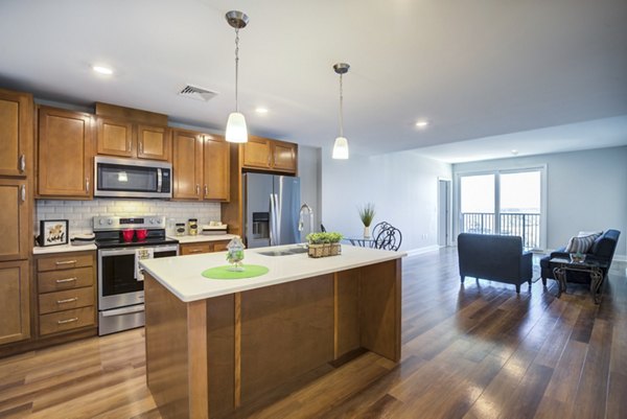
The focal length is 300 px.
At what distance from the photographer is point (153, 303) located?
197 cm

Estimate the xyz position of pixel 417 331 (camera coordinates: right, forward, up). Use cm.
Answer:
(103, 302, -121)

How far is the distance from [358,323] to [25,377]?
8.49 ft

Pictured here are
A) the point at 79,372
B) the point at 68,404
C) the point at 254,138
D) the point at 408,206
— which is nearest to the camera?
the point at 68,404

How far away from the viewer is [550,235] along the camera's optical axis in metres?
7.31

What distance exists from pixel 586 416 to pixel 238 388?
211cm

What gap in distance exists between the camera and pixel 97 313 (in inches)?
117

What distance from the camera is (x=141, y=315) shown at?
321cm

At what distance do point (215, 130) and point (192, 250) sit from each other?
1.74m

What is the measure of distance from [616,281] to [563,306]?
2100 mm

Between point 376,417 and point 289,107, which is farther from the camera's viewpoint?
point 289,107

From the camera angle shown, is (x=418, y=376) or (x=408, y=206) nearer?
(x=418, y=376)

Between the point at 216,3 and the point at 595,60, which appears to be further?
the point at 595,60

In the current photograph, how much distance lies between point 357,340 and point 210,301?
4.80ft

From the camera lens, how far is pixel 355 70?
96.5 inches

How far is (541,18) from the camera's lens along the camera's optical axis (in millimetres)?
1780

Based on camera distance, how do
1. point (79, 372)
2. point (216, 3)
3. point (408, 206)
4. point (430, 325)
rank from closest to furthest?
1. point (216, 3)
2. point (79, 372)
3. point (430, 325)
4. point (408, 206)

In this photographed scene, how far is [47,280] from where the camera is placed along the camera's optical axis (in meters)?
2.75

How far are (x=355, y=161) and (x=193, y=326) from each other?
17.4ft

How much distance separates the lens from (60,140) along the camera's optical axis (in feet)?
9.62

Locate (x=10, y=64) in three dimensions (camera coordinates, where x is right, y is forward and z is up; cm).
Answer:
(-234, 235, 112)

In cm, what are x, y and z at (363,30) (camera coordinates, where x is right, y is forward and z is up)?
(31, 190, 112)

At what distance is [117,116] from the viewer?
3.29 m
